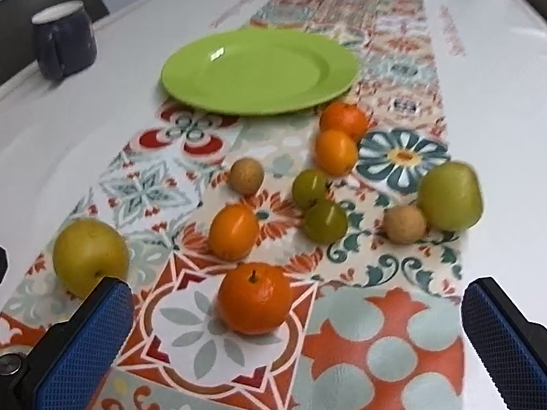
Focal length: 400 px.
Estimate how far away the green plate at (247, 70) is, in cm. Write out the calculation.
Physical size: about 21.6 cm
Edges: (161, 73), (357, 68)
Size in pixels = sqrt((357 - 161)^2 + (73 - 68)^2) = 196 px
Distance from the camera = focal length * physical size / size in pixels = 400 * 21.6 / 196 = 44.1 cm
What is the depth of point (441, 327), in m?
0.210
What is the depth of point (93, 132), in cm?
36.5
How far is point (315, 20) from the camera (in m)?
0.616
